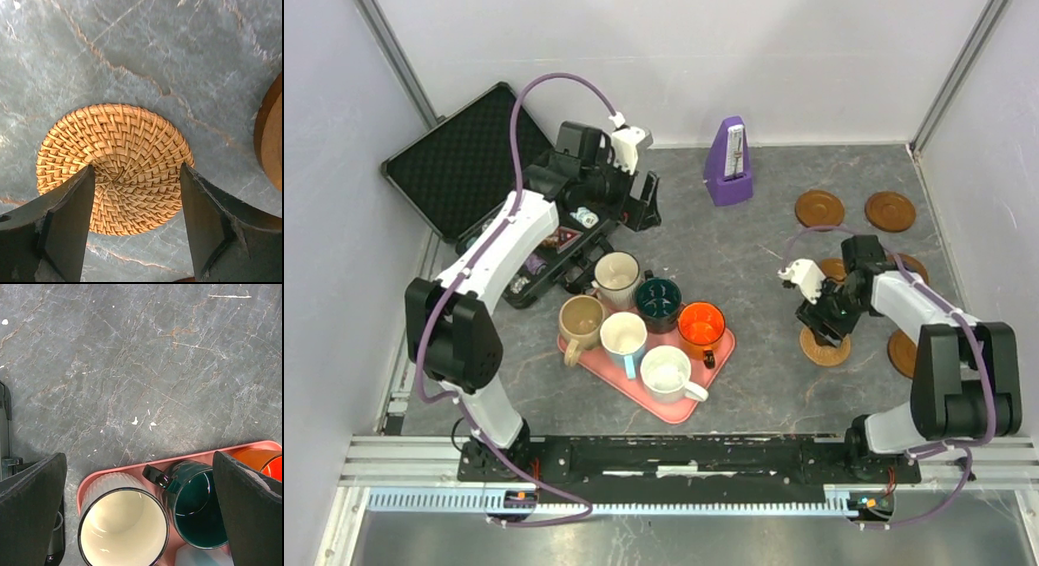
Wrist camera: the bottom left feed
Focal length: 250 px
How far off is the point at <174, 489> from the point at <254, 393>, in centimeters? Approximately 20.5 centimeters.
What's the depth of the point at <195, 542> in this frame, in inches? Depth: 10.8 inches.
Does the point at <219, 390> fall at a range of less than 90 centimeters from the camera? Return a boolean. true
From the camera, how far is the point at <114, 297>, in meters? Around 0.337 meters.
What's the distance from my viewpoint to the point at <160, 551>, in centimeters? Close to 24.9 centimeters.
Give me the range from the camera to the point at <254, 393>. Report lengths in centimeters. Close to 37.8 centimeters.
